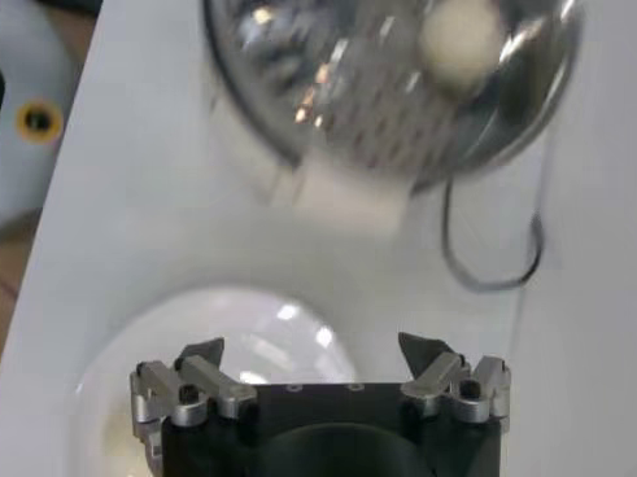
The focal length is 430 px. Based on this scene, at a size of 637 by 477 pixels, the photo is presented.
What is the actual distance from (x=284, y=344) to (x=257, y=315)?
0.154 ft

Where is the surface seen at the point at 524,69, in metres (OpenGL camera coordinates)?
(0.180, 0.148, -0.384)

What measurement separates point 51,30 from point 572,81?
1.011m

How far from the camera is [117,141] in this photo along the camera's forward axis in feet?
1.445

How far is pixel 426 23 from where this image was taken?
0.381 meters

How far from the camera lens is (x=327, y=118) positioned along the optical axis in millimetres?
357

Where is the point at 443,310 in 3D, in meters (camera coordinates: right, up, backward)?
(0.159, -0.093, -0.558)

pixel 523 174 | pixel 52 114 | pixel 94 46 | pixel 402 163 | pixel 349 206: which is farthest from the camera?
pixel 52 114

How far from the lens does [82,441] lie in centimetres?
39.9

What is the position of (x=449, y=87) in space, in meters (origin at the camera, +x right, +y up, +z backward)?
(0.117, 0.135, -0.391)

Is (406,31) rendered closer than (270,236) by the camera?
Yes

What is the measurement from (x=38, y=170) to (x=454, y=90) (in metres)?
0.850

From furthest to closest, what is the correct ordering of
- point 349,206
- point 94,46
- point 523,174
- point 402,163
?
point 523,174
point 94,46
point 402,163
point 349,206

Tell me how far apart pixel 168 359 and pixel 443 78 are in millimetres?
384

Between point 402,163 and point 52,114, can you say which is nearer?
point 402,163

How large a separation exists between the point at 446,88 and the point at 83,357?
43.8 centimetres

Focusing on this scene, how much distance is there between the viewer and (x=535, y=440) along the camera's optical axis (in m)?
0.590

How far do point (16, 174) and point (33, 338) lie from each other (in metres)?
0.602

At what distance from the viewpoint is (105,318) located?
427mm

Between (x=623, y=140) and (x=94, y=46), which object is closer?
(x=94, y=46)

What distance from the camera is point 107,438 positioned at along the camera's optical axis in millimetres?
411

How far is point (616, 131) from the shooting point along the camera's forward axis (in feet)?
2.173

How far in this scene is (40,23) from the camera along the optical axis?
885 mm
